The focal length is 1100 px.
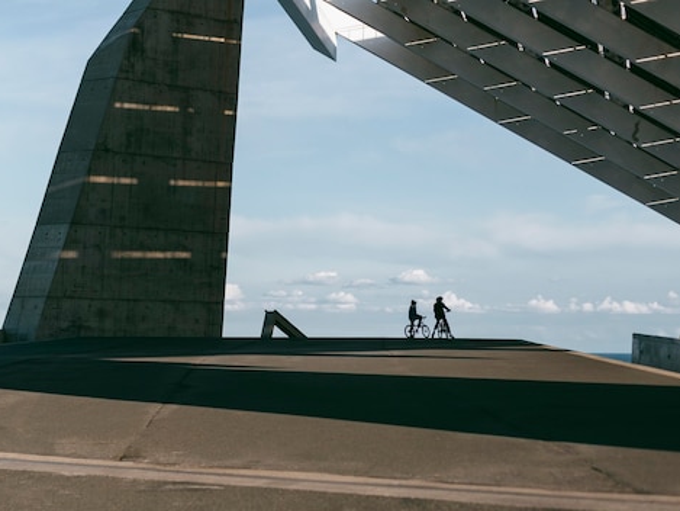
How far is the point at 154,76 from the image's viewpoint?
34.6 meters

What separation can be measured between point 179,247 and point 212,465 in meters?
27.4

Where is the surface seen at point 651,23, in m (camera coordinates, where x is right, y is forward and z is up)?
(8.75, 30.97, 6.49)

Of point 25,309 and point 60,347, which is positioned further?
point 25,309

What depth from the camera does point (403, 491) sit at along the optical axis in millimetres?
6495

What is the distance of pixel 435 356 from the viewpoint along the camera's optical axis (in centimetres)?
2226

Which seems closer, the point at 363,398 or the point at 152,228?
the point at 363,398

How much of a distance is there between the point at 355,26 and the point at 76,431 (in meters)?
36.5

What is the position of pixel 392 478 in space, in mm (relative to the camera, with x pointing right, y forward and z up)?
(330, 6983, -1407)

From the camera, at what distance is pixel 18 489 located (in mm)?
6592

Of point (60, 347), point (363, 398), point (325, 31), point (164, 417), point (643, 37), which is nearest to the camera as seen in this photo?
point (164, 417)

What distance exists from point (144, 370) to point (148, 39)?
2105cm

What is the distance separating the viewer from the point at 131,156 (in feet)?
112

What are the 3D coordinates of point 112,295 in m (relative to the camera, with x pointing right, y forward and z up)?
(-6.92, 33.62, -1.21)

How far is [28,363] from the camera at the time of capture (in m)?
17.3

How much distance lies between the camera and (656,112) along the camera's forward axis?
3441cm

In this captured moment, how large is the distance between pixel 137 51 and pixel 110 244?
20.1ft

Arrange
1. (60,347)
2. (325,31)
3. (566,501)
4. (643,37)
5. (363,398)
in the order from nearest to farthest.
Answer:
1. (566,501)
2. (363,398)
3. (60,347)
4. (643,37)
5. (325,31)

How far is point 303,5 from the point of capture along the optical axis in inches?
1582

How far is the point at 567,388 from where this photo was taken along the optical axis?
13.7 meters

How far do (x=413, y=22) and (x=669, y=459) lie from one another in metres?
31.3

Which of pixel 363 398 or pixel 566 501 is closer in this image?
pixel 566 501

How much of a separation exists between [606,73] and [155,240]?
14.8m
